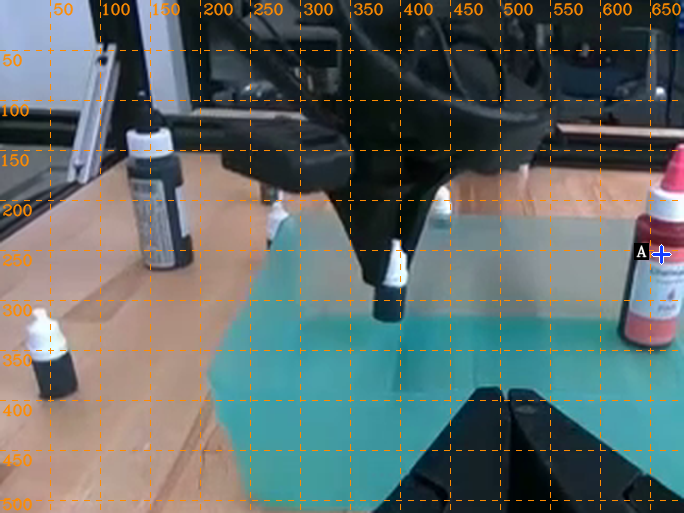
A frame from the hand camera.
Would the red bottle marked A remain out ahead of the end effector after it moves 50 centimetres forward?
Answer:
No.
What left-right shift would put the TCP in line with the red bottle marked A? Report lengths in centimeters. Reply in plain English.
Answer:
11.2 centimetres right.
